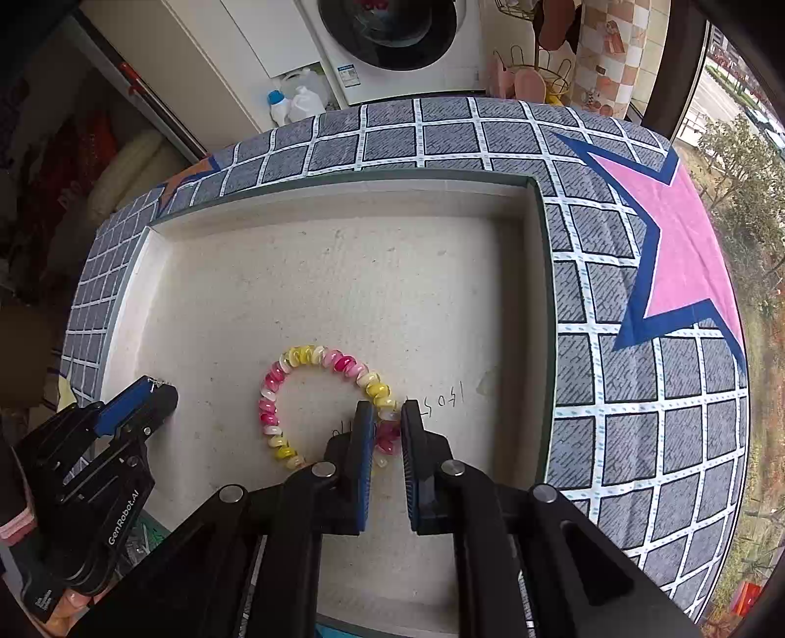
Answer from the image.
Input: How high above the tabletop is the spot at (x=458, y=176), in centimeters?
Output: 2.9
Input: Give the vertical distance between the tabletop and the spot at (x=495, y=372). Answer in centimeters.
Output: 0.0
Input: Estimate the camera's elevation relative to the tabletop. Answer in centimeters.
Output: 13.4
